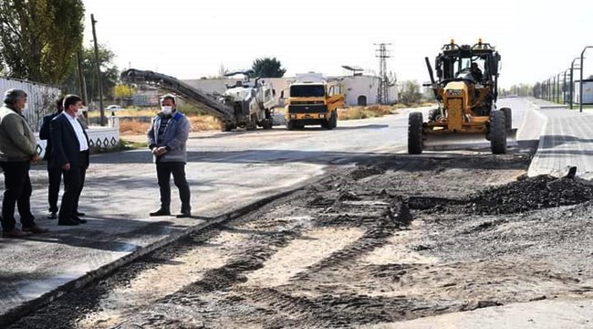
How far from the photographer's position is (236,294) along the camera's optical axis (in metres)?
6.22

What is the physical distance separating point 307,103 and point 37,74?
1483 centimetres

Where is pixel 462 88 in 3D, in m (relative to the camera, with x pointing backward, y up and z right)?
(-19.30, 1.98, 4.31)

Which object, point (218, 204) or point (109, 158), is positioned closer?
point (218, 204)

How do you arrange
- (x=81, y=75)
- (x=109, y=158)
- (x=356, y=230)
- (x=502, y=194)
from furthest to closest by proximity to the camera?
(x=81, y=75), (x=109, y=158), (x=502, y=194), (x=356, y=230)

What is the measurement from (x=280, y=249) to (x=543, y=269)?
2.80 m

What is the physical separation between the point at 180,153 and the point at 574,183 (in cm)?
576

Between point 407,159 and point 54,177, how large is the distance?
10513 millimetres

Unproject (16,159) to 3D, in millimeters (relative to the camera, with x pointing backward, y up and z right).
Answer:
(-8781, 59, -3310)

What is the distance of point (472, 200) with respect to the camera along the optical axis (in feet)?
36.6

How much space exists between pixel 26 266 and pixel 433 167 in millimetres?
11027

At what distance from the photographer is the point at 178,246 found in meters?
8.35

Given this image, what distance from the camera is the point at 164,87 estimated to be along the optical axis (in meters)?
37.1

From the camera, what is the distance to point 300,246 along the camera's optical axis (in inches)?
328

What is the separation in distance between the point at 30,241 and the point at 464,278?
4.97 meters

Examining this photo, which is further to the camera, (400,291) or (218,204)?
(218,204)

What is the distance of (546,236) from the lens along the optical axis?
8.01 meters

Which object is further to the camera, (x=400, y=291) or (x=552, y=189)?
(x=552, y=189)

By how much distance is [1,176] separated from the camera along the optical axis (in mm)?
17250

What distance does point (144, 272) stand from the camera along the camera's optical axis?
713 centimetres

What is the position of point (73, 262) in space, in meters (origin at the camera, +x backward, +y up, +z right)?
(-7.32, -0.97, -2.20)

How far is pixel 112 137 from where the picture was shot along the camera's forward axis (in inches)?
1059

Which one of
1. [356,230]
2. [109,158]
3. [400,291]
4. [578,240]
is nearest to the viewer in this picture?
[400,291]
